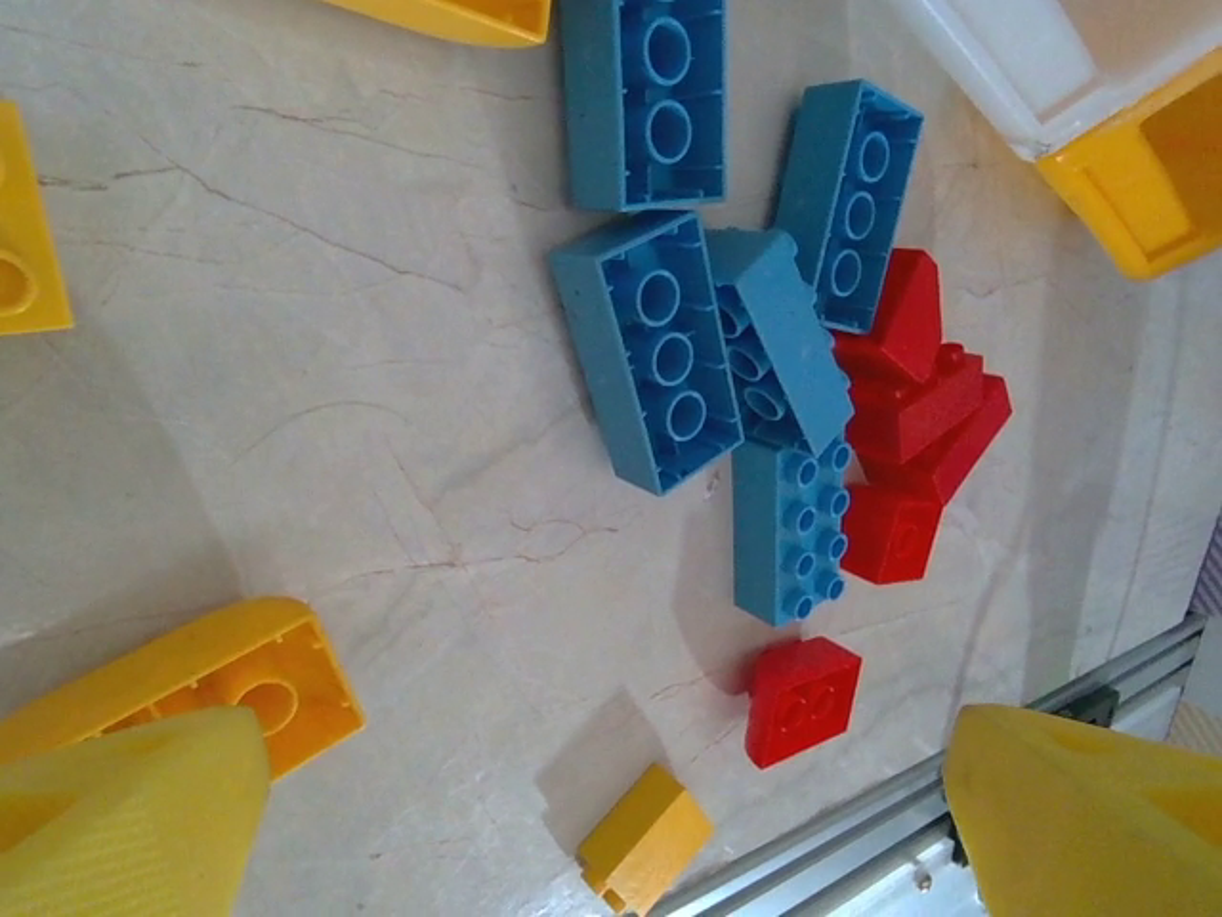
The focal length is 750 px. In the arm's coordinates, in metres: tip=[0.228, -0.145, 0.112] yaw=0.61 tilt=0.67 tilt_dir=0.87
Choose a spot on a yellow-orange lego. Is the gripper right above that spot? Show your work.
Yellow-orange lego: pixel (638, 851)
Where the gripper would land: (339, 520)
Offset right in the picture ≈ 0.078 m
Offset up in the picture ≈ -0.130 m
Picture right, in the arm's axes = (cos(yaw), sin(yaw)) = (cos(0.61), sin(0.61)) = (0.820, 0.573)
Picture up, in the arm's axes = (-sin(yaw), cos(yaw)) = (-0.573, 0.820)
Move = offset right × picture right + offset up × picture up = 0.078 × (0.820, 0.573) + (-0.130) × (-0.573, 0.820) = (0.138, -0.062) m
Target = tip + move = (0.228, -0.145) + (0.138, -0.062) = (0.366, -0.207) m
Distance to move = √(0.138² + (-0.062)²) = 0.151 m
Lined up (within 0.02 m)? 0.151 ≥ 0.02, so no
